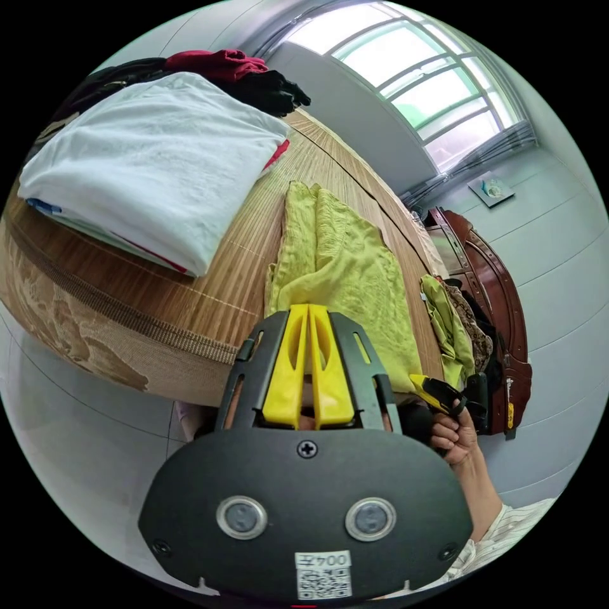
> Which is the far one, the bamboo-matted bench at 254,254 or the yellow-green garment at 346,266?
yellow-green garment
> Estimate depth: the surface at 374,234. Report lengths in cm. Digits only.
44.4
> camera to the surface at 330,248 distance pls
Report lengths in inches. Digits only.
9.3
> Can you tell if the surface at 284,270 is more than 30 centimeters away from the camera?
no
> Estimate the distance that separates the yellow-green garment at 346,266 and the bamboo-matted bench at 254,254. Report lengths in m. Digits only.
0.130
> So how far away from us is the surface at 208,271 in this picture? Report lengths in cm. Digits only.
16.2
